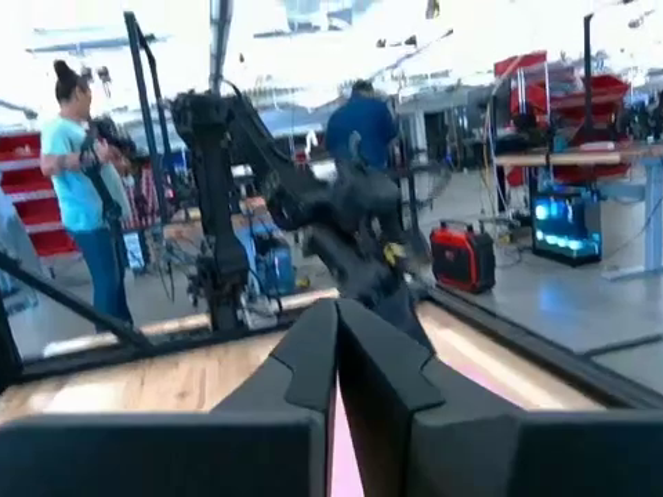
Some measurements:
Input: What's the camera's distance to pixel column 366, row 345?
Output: The camera is 80 mm from pixel column 366, row 345.
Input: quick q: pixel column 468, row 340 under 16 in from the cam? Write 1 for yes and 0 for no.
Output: 0
